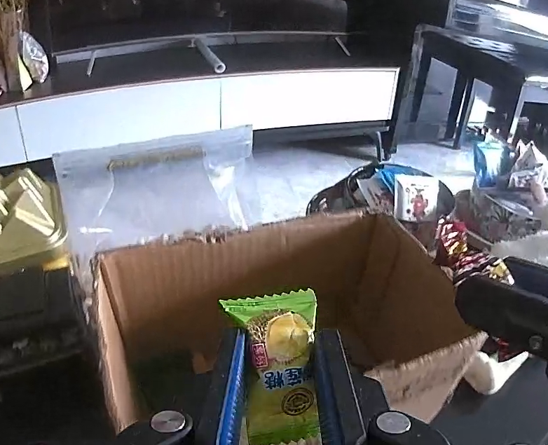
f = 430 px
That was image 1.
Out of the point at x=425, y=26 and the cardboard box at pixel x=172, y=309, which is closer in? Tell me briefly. That's the cardboard box at pixel x=172, y=309.
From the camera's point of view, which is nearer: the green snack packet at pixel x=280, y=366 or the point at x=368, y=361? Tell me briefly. It looks like the green snack packet at pixel x=280, y=366 is nearer.
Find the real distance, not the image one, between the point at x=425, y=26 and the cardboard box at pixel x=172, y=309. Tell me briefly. Roughly 140.1 cm.
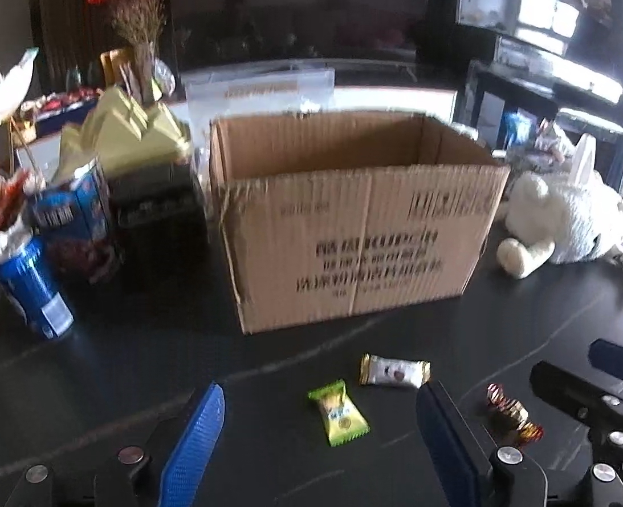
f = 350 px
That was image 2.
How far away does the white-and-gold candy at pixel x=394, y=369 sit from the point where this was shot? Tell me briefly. 26.6 cm or so.
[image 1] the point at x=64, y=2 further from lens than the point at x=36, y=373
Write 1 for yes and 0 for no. 1
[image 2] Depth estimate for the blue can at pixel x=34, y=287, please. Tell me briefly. The blue can at pixel x=34, y=287 sits about 25.1 cm away.
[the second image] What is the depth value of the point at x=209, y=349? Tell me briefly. 29.2 cm or so.
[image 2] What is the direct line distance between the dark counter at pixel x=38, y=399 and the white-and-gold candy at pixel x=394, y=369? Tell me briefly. It comes to 33.2 cm.
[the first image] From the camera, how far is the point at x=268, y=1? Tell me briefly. Approximately 146.8 cm.
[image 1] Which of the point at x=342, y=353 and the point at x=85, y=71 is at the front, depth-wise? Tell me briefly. Should be the point at x=342, y=353.
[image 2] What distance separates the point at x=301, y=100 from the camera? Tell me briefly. Roughly 45.4 cm from the viewpoint.
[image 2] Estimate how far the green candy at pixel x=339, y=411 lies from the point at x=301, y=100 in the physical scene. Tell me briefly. That's roughly 39.4 cm.
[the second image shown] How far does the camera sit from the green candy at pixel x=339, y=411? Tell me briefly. Its depth is about 23.6 cm.
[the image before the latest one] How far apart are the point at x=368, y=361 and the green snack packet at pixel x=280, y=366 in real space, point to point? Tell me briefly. Straight line: 30.9 cm.
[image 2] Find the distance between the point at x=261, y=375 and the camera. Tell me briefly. It's 27.3 cm away.
